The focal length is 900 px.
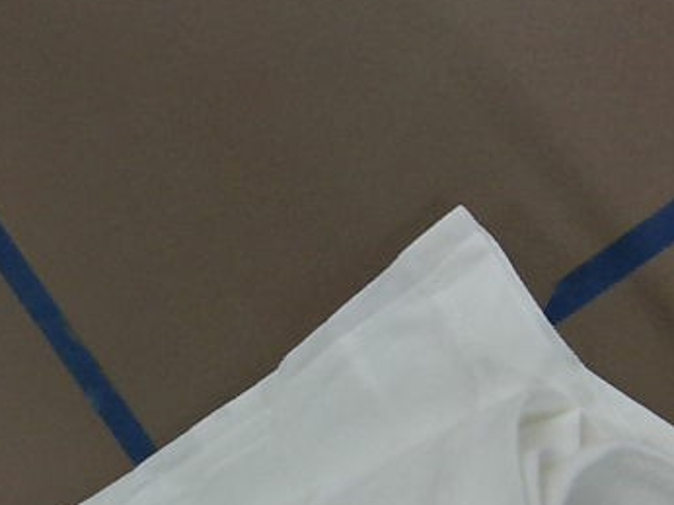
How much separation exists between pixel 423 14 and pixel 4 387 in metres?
0.179

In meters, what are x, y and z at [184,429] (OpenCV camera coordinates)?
(-0.048, 0.056, 0.282)

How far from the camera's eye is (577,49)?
257mm

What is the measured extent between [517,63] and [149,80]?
0.114m

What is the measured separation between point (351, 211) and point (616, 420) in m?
0.097

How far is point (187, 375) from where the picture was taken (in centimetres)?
28.2

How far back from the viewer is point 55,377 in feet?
0.959

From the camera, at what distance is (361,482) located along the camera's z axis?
26.8cm

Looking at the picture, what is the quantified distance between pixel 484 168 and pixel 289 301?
0.232 ft

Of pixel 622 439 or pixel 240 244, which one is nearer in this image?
pixel 622 439

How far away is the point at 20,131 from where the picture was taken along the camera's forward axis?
0.296 metres

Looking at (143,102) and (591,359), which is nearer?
(591,359)

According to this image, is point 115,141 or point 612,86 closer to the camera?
point 612,86

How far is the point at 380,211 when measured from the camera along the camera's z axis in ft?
0.882

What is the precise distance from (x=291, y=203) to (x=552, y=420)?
0.328 ft

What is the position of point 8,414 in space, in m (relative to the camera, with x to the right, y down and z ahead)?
(-0.108, 0.053, 0.296)

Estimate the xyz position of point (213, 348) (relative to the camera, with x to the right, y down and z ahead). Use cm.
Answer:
(-3.9, 3.0, 28.0)

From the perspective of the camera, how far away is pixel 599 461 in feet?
0.827

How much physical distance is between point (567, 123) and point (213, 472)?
149 millimetres

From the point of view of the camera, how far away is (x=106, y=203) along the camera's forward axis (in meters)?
0.289

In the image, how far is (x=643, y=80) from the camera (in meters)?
0.253
